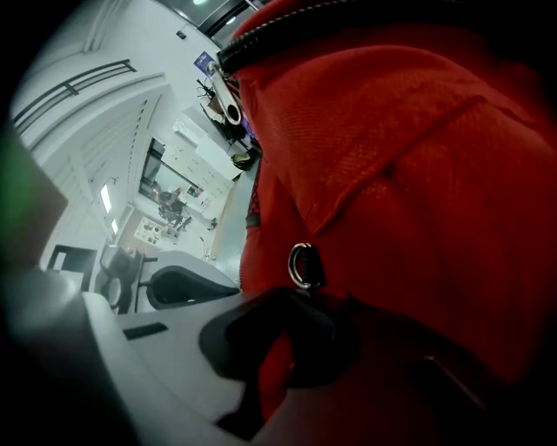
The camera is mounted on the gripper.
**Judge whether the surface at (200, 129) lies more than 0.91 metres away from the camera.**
yes

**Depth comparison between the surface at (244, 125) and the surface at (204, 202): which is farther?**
surface at (204, 202)

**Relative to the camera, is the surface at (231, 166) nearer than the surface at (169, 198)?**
yes

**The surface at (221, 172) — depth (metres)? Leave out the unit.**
2.60

